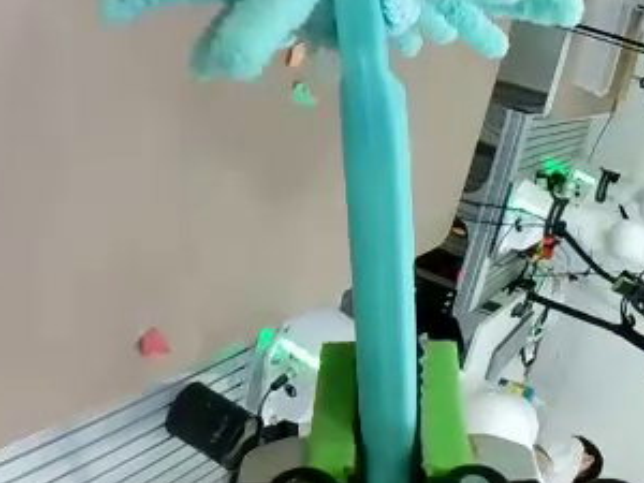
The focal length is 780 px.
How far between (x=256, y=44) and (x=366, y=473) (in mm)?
68

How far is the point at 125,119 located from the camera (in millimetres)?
512

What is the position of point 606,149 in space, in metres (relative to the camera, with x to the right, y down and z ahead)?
(1.284, -0.402, 3.332)

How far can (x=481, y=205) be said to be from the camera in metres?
2.13

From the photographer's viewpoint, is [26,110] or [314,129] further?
[314,129]

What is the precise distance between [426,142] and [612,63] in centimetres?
141.1

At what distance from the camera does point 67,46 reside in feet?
1.45

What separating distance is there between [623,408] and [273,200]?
3.47 meters

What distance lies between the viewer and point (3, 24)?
1.294ft

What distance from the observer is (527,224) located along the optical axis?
7.114 feet

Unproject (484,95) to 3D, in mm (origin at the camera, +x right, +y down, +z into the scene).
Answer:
(242, -215, 1125)

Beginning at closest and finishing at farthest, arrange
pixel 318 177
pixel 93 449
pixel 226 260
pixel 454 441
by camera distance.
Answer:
pixel 454 441
pixel 226 260
pixel 318 177
pixel 93 449

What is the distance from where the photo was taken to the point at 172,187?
0.59m

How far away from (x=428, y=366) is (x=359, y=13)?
64mm

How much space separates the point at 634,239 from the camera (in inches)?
81.34

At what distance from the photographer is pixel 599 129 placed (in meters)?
3.17

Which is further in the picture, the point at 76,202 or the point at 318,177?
the point at 318,177

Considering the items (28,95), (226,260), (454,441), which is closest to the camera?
(454,441)

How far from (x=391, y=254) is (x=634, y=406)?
3958mm

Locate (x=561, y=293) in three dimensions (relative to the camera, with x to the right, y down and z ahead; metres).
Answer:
(0.941, 0.211, 2.967)

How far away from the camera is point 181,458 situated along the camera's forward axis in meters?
1.05

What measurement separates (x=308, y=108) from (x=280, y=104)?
0.05 meters

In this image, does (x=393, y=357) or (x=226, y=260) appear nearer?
(x=393, y=357)
